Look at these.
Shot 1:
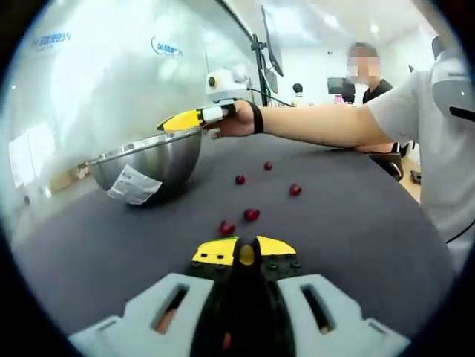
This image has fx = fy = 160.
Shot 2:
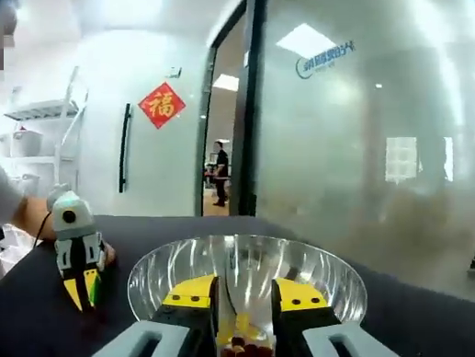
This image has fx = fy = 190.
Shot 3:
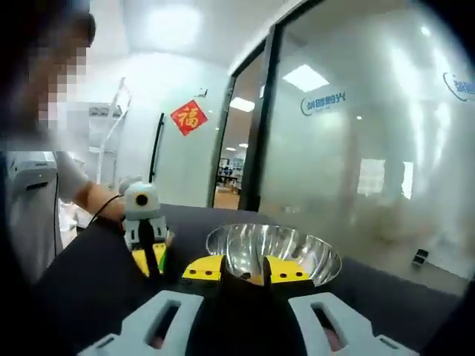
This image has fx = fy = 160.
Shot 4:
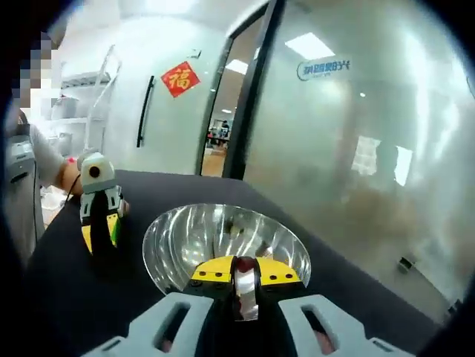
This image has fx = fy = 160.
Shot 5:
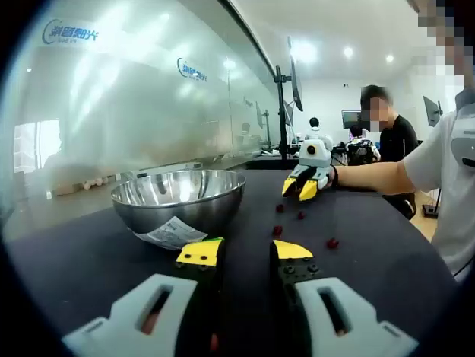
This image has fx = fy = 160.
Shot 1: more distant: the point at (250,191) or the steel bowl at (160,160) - the point at (250,191)
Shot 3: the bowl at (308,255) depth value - 24 centimeters
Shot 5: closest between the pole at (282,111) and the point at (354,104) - the pole at (282,111)
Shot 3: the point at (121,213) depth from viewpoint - 30 centimeters
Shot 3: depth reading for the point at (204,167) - 177 centimeters
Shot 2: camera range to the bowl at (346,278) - 15 centimeters
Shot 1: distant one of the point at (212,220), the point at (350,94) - the point at (350,94)
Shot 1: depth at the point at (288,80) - 331 centimeters
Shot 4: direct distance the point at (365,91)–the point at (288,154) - 36 centimeters
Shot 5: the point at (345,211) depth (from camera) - 27 centimeters
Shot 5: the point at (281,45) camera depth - 182 centimeters
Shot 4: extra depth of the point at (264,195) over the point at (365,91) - 38 centimeters
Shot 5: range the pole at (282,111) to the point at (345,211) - 93 centimeters
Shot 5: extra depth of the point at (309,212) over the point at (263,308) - 19 centimeters
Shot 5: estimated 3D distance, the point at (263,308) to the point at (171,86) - 77 centimeters
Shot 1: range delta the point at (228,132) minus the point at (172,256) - 22 centimeters
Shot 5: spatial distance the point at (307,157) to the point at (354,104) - 406 centimeters
